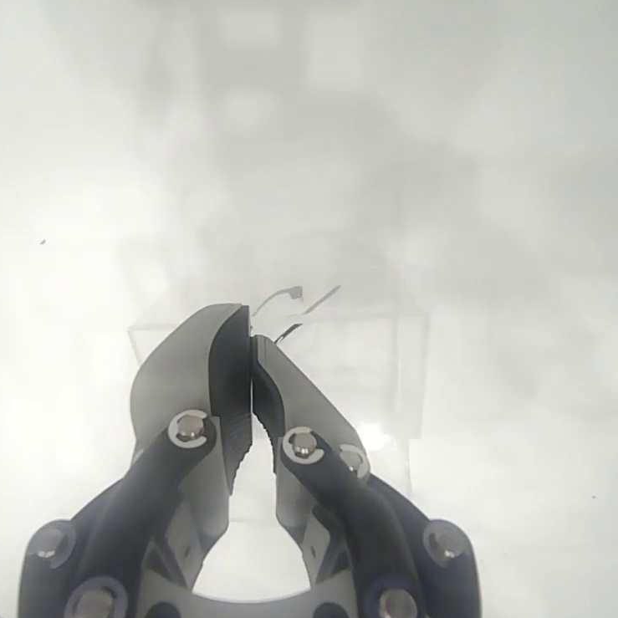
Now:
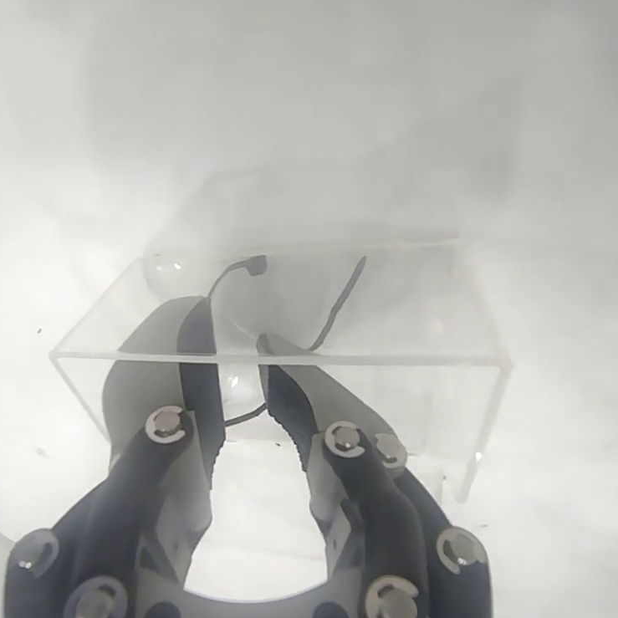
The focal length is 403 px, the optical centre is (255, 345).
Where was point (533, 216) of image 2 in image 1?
[466, 211]
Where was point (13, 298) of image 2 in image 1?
[34, 206]
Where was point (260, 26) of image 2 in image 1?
[321, 38]
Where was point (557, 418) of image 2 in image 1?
[462, 385]
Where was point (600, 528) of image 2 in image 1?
[484, 504]
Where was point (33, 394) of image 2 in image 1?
[8, 313]
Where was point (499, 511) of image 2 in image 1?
[407, 480]
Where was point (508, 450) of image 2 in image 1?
[423, 414]
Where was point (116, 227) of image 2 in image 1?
[162, 158]
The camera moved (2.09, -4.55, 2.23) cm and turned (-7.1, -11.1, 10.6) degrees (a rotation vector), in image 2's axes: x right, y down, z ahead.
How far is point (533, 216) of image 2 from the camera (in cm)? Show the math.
In image 1: (466, 211)
Lens distortion: too large to triangulate
Estimated depth ≈ 8.8 cm
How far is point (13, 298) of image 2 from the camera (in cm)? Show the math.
In image 1: (34, 206)
Lens distortion: small
Corrected for the turn = (34, 206) rotated by (7.1, 11.1, -10.6) degrees = (95, 198)
Parallax in y = 198 − 298 = -100 px
Pixels from centre = 198 − 345 = -147 px
Depth = (focal length × move down − pixels from centre × move ahead) / parallax = (403 × (-4.55) − (-147) × 2.23) / (-100) = (-1833.65 − (-327.81)) / (-100) = -1505.84 / (-100) = 15.1 cm
